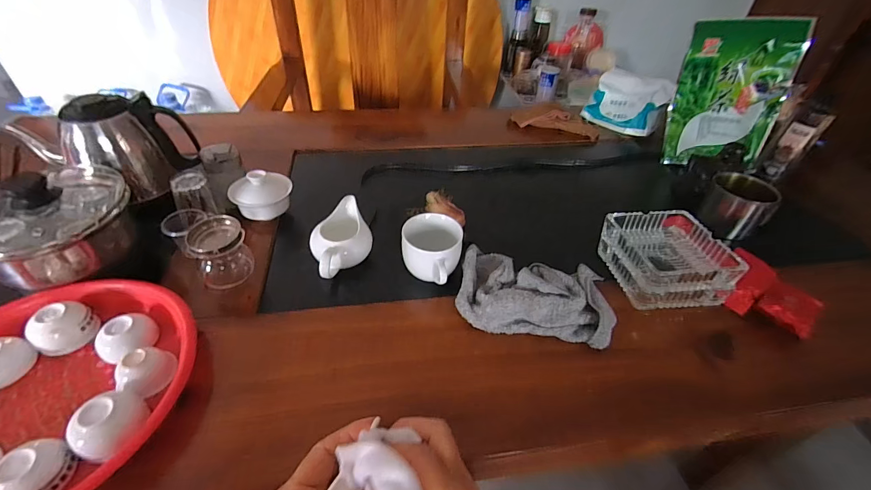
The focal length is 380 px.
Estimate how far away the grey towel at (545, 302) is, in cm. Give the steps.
Endpoints: (458, 290), (616, 319)
Real span ~ 19.4 cm
Apparent span = sqrt((616 - 458)**2 + (319 - 290)**2) = 161 px
Distance = focal length * real span / apparent span = 380 * 19.4 / 161 = 45.8 cm
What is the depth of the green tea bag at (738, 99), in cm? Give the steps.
Endpoints: (663, 163), (815, 18)
Real span ~ 38.4 cm
Apparent span = sqrt((815 - 663)**2 + (163 - 18)**2) = 210 px
Distance = focal length * real span / apparent span = 380 * 38.4 / 210 = 69.5 cm
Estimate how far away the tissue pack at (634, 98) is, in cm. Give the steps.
Endpoints: (599, 77), (669, 103)
Real span ~ 16.5 cm
Apparent span = sqrt((669 - 599)**2 + (103 - 77)**2) = 75 px
Distance = focal length * real span / apparent span = 380 * 16.5 / 75 = 83.6 cm
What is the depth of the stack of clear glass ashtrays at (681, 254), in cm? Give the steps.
Endpoints: (604, 262), (741, 257)
Real span ~ 17.7 cm
Apparent span = sqrt((741 - 604)**2 + (262 - 257)**2) = 137 px
Distance = focal length * real span / apparent span = 380 * 17.7 / 137 = 49.1 cm
